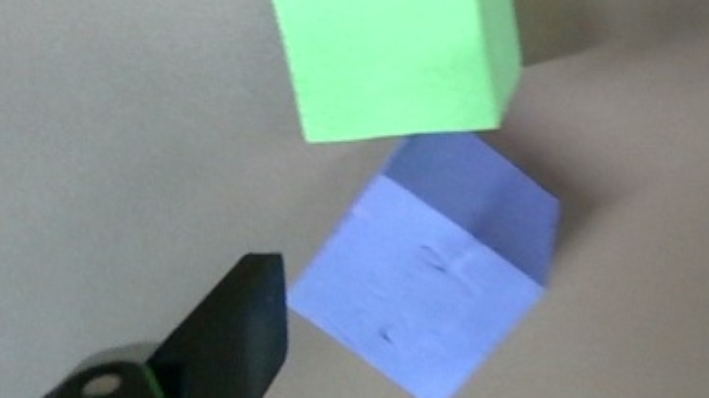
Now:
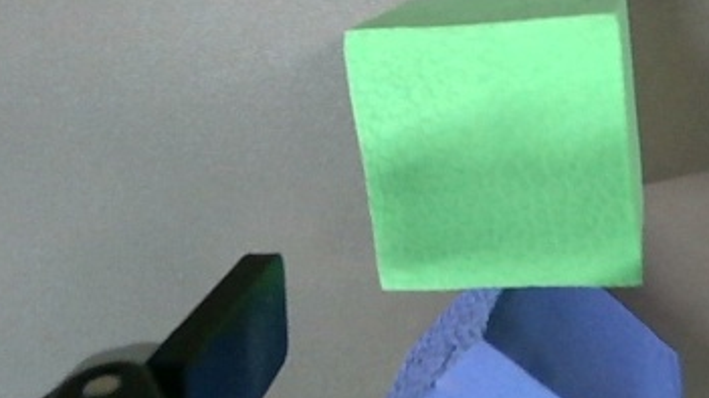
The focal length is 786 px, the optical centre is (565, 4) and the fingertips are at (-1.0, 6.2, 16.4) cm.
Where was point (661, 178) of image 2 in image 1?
[536, 62]
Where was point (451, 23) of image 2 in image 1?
out of view
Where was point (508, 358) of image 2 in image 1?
[404, 188]
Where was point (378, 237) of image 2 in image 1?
[301, 103]
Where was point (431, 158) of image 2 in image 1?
[337, 41]
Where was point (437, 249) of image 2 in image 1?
[345, 110]
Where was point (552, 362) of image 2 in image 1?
[439, 192]
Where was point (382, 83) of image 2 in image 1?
out of view
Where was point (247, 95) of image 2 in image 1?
[201, 11]
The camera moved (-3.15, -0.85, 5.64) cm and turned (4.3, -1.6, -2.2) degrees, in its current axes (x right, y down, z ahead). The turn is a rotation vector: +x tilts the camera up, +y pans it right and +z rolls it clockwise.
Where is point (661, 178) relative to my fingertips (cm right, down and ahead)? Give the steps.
Match in image 1: (536, 62)
Lens distortion: small
Without the rotation = (536, 62) rotated by (-4.3, 1.6, 2.2) degrees = (554, 121)
Shift in x = 554 − 661 = -107 px
Pixels from centre = 554 − 565 = -11 px
Depth = (focal length × move right − pixels from centre × move ahead) / shift = (786 × (-3.15) − (-11) × 5.64) / (-107) = (-2475.9 − (-62.04)) / (-107) = -2413.86 / (-107) = 22.6 cm
Right of the camera = (x − centre x) × depth / focal length = (661 − 565) × 22.6 / 786 = 2.8 cm
Down from the camera = (y − centre y) × depth / focal length = (178 − 4) × 22.6 / 786 = 5.0 cm
Offset = (right, down, depth) − fingertips = (2.8, 5.0, 22.6) − (-1.0, 6.2, 16.4) = (3.8, -1.2, 6.2) cm
Between the fingers? no
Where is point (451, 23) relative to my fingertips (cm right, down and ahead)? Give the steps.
Match in image 1: out of view, so can't triangulate
Estimated depth ≈ 17.1 cm
Right of the camera = (x − centre x) × depth / focal length = (451 − 565) × 17.1 / 786 = -2.5 cm
Down from the camera = (y − centre y) × depth / focal length = (23 − 4) × 17.1 / 786 = 0.4 cm
Offset = (right, down, depth) − fingertips = (-2.5, 0.4, 17.1) − (-1.0, 6.2, 16.4) = (-1.5, -5.8, 0.7) cm
Between the fingers? no
